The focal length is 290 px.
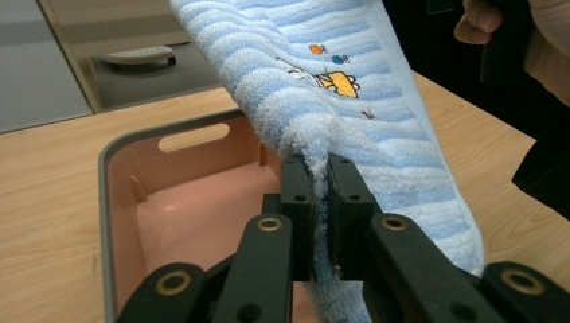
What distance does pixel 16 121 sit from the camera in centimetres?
119.7

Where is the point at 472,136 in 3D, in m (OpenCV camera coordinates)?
(0.313, -0.042, 0.484)

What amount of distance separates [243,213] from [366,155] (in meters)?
0.23

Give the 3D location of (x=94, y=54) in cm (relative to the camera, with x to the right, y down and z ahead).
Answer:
(-80.9, -45.5, 122.9)

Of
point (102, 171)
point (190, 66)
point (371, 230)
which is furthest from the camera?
point (190, 66)

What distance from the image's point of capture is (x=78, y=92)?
4.147 feet

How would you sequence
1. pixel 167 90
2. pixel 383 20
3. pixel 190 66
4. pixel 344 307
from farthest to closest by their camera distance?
pixel 190 66
pixel 167 90
pixel 383 20
pixel 344 307

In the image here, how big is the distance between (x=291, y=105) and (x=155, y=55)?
191.5 centimetres

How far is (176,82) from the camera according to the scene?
1.70m

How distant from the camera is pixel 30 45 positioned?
1.08 m

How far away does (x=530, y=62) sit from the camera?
207mm

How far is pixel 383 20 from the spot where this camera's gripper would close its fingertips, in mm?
154

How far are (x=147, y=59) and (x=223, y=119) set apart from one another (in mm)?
1683

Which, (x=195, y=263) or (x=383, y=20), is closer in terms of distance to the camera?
(x=383, y=20)

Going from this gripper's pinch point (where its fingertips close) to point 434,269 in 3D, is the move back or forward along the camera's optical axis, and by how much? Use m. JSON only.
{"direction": "back", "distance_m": 0.059}

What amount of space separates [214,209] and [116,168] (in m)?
0.11

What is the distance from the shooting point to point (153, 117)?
1.579 feet

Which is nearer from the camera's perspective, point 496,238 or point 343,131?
point 343,131

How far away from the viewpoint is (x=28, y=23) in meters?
1.05

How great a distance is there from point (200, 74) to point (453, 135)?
5.242 feet

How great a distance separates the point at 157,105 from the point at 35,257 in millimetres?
288

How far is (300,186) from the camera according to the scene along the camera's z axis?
8.6 cm

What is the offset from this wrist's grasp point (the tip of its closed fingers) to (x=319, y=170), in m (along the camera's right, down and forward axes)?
(0.003, -0.004, -0.006)

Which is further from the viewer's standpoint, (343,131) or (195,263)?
(195,263)

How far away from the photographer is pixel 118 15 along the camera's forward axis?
1.19 metres

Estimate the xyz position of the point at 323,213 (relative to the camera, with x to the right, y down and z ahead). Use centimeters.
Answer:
(1.3, 1.7, 9.8)

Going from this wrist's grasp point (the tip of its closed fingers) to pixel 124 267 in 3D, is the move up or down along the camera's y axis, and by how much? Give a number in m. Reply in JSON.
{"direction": "down", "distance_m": 0.077}
